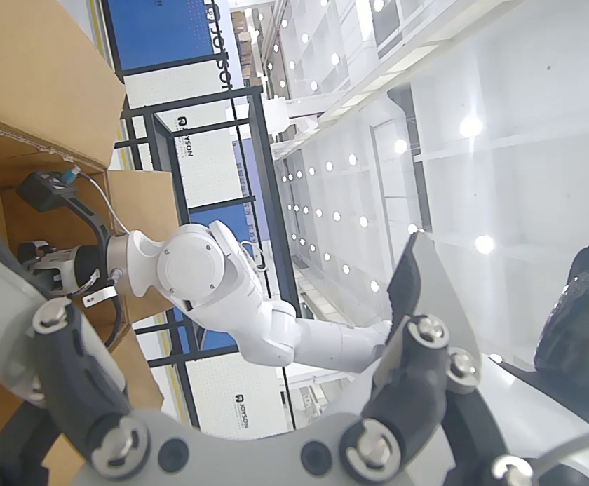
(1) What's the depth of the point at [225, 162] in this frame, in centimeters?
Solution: Around 318.0 centimeters
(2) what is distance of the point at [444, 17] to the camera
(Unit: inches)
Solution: Around 158.3 inches
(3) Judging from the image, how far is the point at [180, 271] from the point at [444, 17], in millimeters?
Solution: Around 4967 millimeters
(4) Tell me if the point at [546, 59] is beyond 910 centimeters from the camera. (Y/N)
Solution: N
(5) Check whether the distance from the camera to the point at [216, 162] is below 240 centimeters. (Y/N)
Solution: N
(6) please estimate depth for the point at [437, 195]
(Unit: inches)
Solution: Around 200.0 inches
